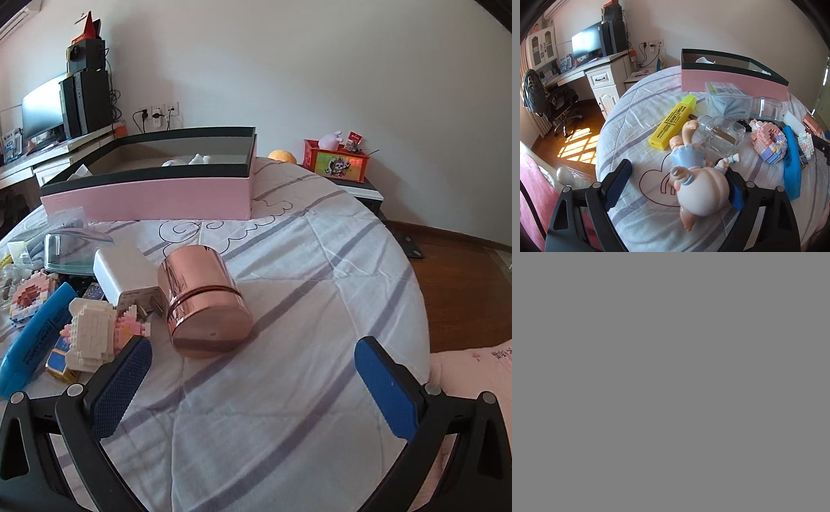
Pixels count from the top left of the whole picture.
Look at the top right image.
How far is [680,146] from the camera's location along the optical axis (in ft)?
0.344

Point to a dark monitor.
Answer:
(586, 42)

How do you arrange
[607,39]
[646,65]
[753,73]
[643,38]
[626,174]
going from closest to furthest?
1. [626,174]
2. [753,73]
3. [607,39]
4. [643,38]
5. [646,65]

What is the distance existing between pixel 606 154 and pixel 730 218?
0.146 m

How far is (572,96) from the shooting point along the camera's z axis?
1.117 metres

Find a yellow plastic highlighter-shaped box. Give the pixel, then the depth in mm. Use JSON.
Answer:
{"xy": [673, 122], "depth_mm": 142}

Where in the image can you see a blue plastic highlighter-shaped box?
(791, 164)

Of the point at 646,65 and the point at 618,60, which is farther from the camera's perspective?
the point at 646,65

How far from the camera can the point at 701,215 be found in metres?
0.064

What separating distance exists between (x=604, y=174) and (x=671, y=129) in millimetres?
91

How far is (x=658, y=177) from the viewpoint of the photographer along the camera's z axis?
0.341ft

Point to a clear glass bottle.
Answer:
[721, 136]

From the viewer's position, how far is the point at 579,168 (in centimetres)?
84.0

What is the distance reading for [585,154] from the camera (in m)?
0.963

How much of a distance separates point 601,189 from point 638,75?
121.3 cm

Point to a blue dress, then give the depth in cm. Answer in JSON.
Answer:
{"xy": [688, 158], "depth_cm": 9.8}

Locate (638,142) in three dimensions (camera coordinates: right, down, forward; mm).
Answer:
(-39, 18, 135)

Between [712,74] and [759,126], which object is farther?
[712,74]

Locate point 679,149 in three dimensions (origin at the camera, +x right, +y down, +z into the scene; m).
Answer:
(0.006, 0.019, 0.104)

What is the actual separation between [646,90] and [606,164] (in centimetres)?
16.7

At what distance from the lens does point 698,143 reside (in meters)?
0.131

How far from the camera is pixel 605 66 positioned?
778mm
